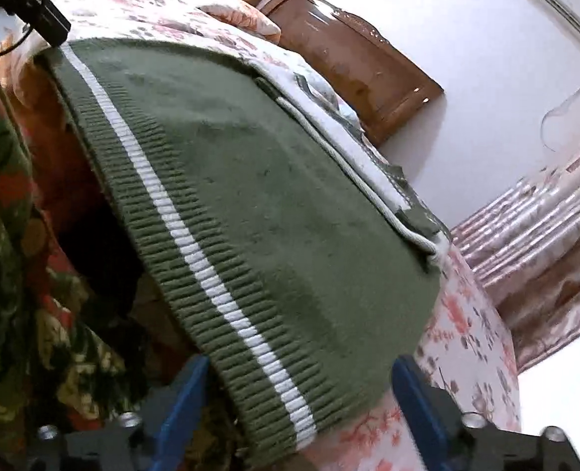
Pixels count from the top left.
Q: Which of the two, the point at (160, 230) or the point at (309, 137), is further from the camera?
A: The point at (309, 137)
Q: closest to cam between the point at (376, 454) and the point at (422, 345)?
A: The point at (376, 454)
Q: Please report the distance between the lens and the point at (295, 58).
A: 1.330 m
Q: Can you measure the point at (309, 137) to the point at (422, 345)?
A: 0.253 m
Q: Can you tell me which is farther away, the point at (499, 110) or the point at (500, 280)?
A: The point at (499, 110)
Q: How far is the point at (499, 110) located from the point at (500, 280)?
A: 1.465 m
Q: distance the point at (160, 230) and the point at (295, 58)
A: 1.490 m
